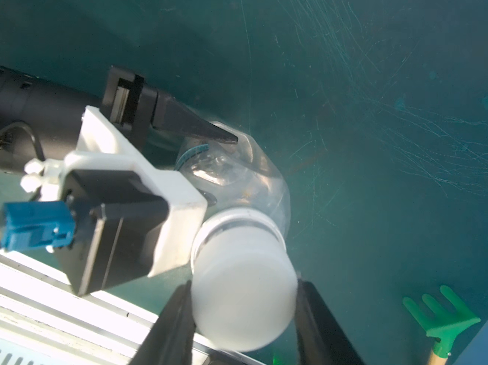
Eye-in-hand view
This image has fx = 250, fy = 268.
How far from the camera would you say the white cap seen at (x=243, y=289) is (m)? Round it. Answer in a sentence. Looking through the camera, the white cap seen at (x=243, y=289) is about 0.09 m away.
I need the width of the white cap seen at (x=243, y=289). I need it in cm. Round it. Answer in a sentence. The real-world width of the white cap seen at (x=243, y=289) is close to 4 cm.
